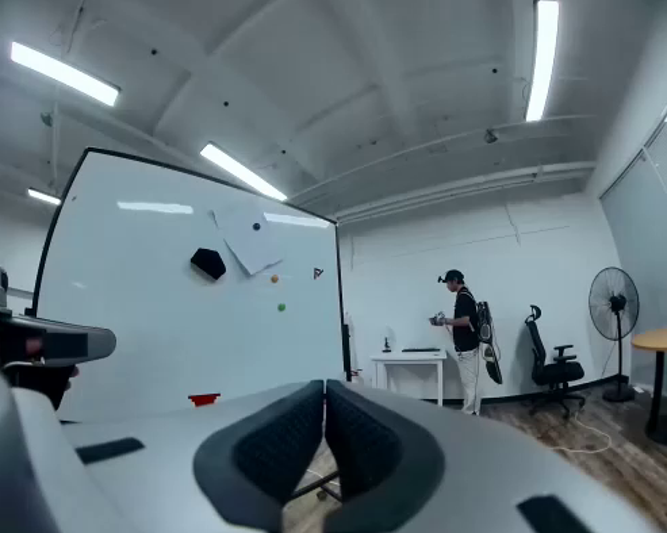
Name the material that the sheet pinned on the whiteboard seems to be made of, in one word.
Paper
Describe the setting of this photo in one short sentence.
It is an indoor room like an office or lab, with white walls and long ceiling lights.
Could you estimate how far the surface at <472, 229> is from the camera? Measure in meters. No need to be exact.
2.6
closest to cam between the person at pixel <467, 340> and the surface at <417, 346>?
person at pixel <467, 340>
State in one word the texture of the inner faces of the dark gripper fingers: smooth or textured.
Textured
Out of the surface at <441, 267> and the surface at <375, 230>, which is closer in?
surface at <441, 267>
